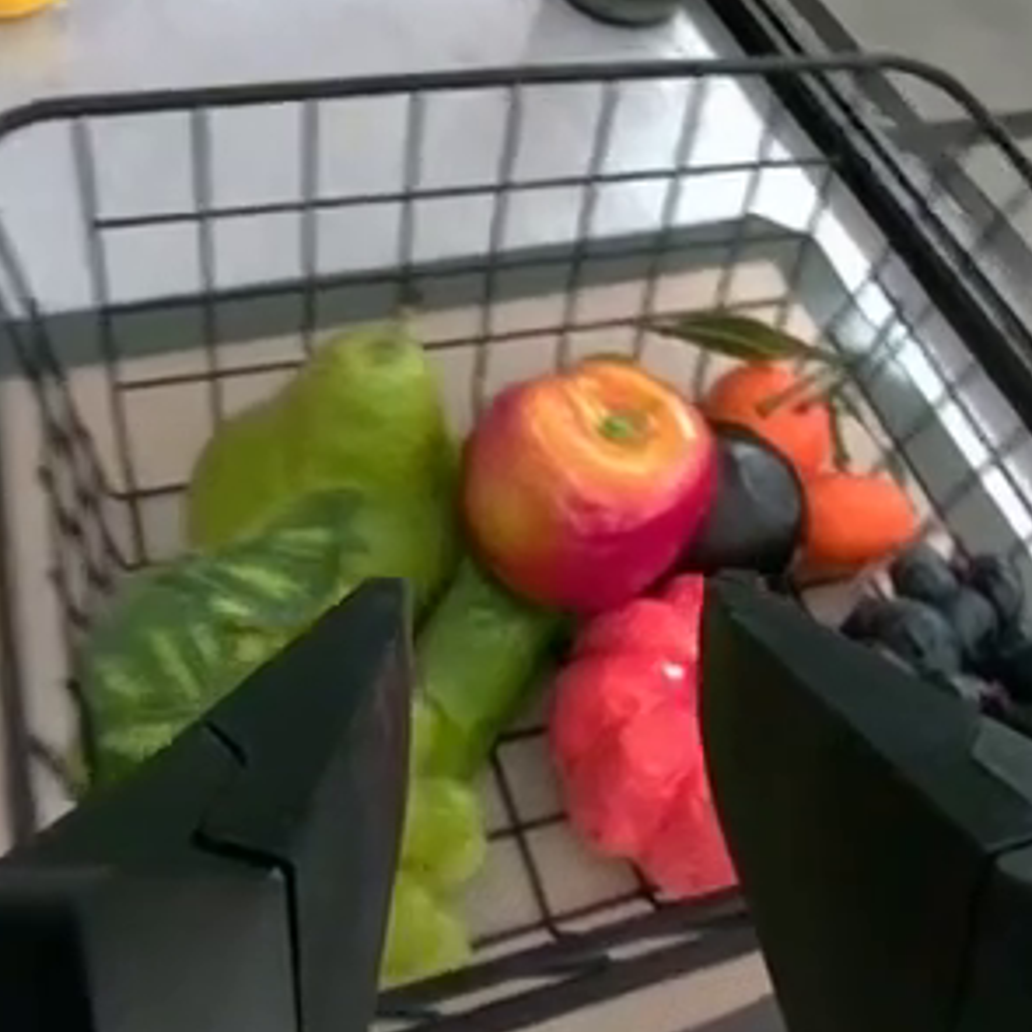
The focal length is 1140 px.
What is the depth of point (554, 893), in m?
0.301
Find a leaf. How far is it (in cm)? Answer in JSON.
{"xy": [746, 341], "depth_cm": 36.5}
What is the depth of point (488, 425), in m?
0.286
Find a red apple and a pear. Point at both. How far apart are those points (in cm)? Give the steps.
Red apple: pixel (592, 446), depth ≈ 27.5 cm
Pear: pixel (351, 432), depth ≈ 27.6 cm
Gap in the image plane ≈ 5.8 cm
Depth gap = 27.6 − 27.5 = 0.1 cm
Straight-line distance = √(gap in the image plane² + depth gap²) = √(5.8² + 0.1²) = 5.8 cm
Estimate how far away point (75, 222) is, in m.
0.416
